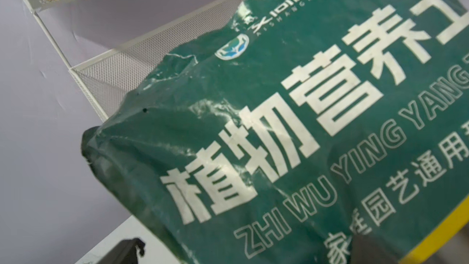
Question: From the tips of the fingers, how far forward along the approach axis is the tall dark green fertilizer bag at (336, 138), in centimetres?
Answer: Something like 1.8 cm.

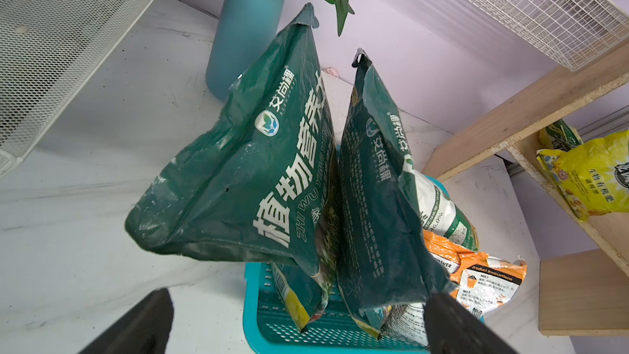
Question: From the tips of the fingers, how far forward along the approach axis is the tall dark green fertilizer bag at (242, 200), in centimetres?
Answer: Something like 7.1 cm.

